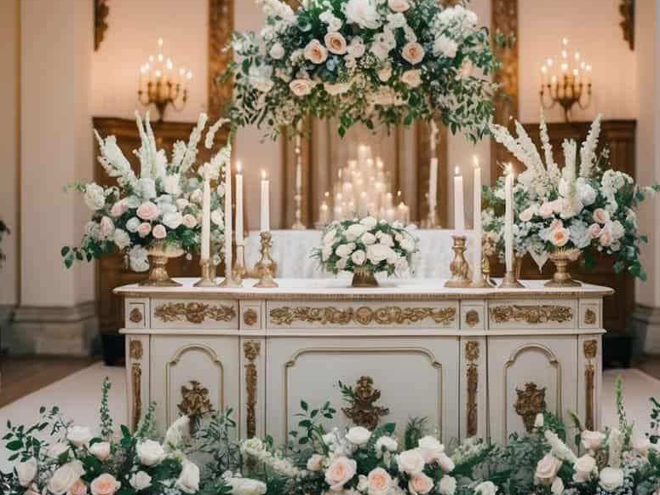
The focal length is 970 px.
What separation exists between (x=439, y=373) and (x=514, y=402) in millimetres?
457

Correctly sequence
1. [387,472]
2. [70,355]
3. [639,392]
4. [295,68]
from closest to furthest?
[387,472], [295,68], [639,392], [70,355]

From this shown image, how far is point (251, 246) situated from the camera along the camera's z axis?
9702 mm

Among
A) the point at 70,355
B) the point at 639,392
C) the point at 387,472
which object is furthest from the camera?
the point at 70,355

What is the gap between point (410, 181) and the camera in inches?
535

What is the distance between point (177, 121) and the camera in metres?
13.4

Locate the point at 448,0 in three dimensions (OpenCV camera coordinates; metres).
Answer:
(1.65, -3.45, 13.47)

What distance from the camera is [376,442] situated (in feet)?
15.9

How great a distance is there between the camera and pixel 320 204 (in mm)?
13564

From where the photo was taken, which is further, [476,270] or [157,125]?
[157,125]

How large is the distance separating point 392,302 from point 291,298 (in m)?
0.56

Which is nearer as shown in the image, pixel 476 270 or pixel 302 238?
pixel 476 270

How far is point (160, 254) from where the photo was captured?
19.7ft

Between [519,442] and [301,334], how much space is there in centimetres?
134

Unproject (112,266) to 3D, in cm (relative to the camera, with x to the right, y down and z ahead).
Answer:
(-282, 24, 1273)

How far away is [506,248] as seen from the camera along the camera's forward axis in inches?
222

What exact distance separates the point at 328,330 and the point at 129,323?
1.16 metres

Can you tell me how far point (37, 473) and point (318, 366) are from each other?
159 cm

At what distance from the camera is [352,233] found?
5.79m

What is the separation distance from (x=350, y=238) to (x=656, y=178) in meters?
6.70

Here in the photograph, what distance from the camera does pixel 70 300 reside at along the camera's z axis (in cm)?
1176

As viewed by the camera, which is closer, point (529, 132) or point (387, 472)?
point (387, 472)

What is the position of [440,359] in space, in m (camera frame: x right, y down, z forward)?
(0.62, 0.63, 5.48)
